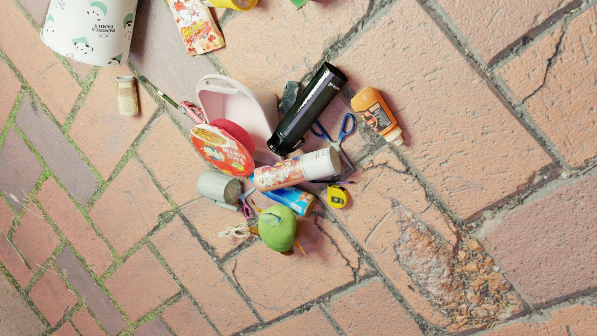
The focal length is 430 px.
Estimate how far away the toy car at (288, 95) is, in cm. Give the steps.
Edges: (294, 80), (284, 114)
Real span across the line of sight ≈ 8.8 cm
Span in the image = √((294 - 284)² + (114 - 80)²) = 35 px
Distance = focal length · real span / span in the image = 430 · 8.8 / 35 = 108.1 cm
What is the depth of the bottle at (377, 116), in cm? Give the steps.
Edges: (355, 94), (403, 142)
Real span across the line of sight ≈ 15.0 cm
Span in the image = √((403 - 355)² + (142 - 94)²) = 68 px
Distance = focal length · real span / span in the image = 430 · 15.0 / 68 = 94.9 cm
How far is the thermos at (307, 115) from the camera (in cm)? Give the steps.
Edges: (337, 68), (276, 154)
Real span across the line of sight ≈ 25.2 cm
Span in the image = √((337 - 276)² + (154 - 68)²) = 105 px
Distance = focal length · real span / span in the image = 430 · 25.2 / 105 = 103.2 cm
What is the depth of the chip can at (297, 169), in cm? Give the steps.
Edges: (253, 179), (340, 158)
Real span across the line of sight ≈ 22.4 cm
Span in the image = √((340 - 253)² + (179 - 158)²) = 89 px
Distance = focal length · real span / span in the image = 430 · 22.4 / 89 = 108.2 cm
